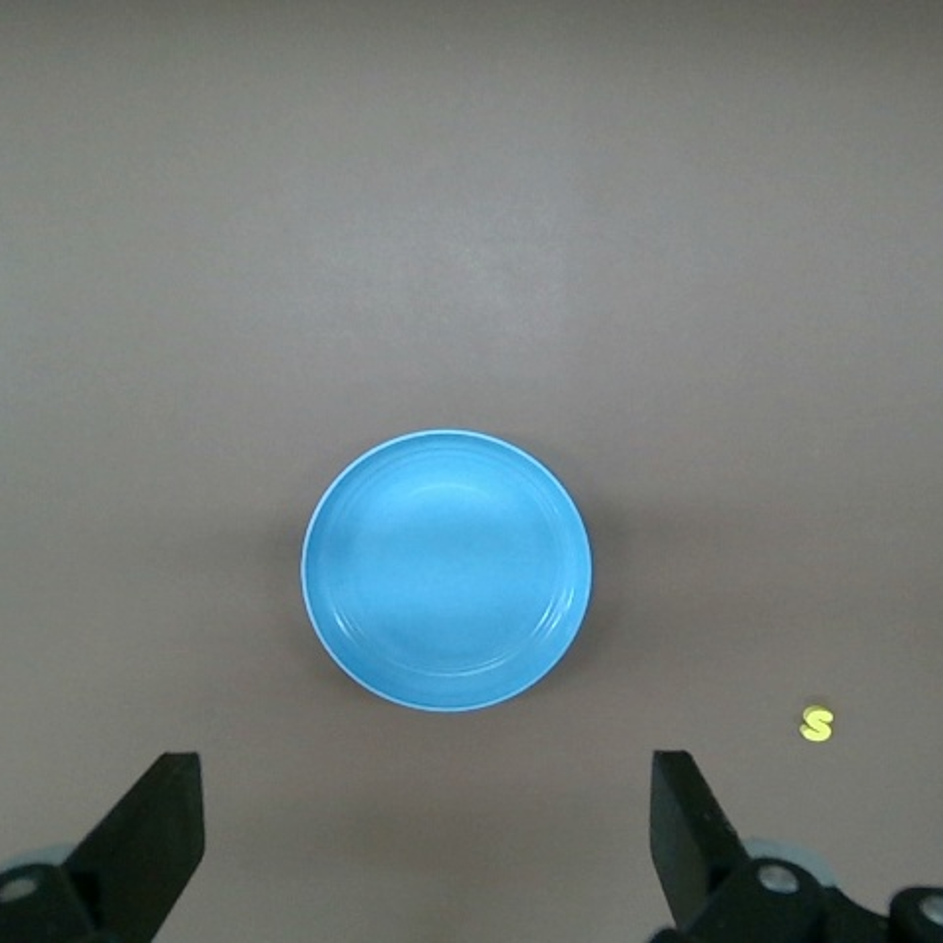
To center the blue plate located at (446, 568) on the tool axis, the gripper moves 0.01 meters to the left and 0.03 meters down.
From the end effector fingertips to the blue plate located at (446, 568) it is 0.37 meters.
